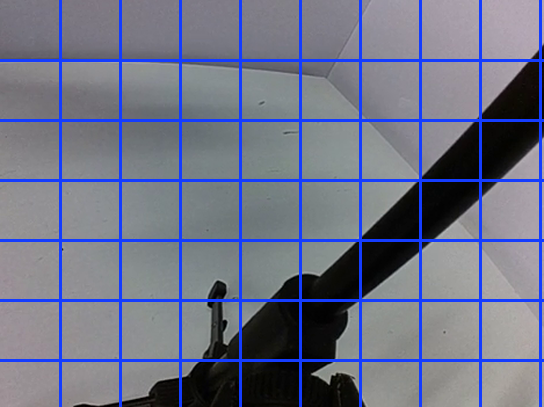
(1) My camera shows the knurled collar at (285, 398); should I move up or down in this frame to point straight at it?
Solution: Move up in the image.
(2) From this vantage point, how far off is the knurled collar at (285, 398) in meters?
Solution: Around 0.081 metres.
